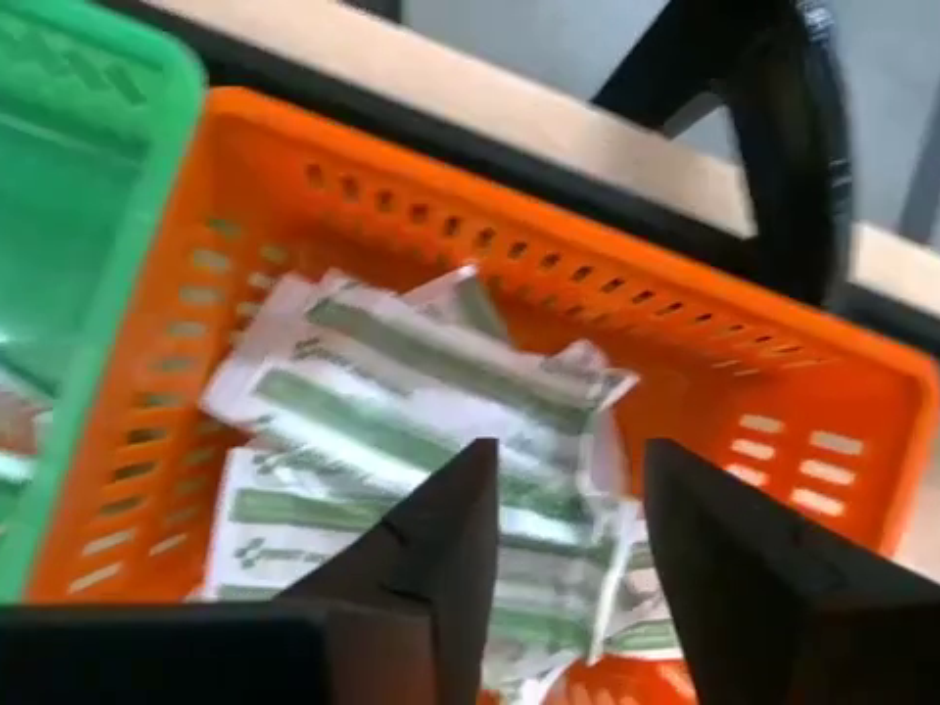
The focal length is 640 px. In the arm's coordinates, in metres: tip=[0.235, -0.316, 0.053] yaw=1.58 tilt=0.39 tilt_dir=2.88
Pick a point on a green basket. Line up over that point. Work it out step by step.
Green basket: at (44, 94)
Where the gripper would land: (547, 436)
Error right in the image ≈ -0.107 m
Error up in the image ≈ 0.072 m
Image right, in the arm's axes = (cos(yaw), sin(yaw)) = (cos(1.58), sin(1.58)) = (-0.009, 1.000)
Image up, in the arm's axes = (-sin(yaw), cos(yaw)) = (-1.000, -0.009)
Move = error right × image right + error up × image up = -0.107 × (-0.009, 1.000) + 0.072 × (-1.000, -0.009) = (-0.071, -0.108) m
Goal = tip + move = (0.235, -0.316) + (-0.071, -0.108) = (0.164, -0.424) m
Distance to move = √((-0.071)² + (-0.108)²) = 0.129 m
Lined up to begin with (within 0.02 m)? 0.129 ≥ 0.02, so no
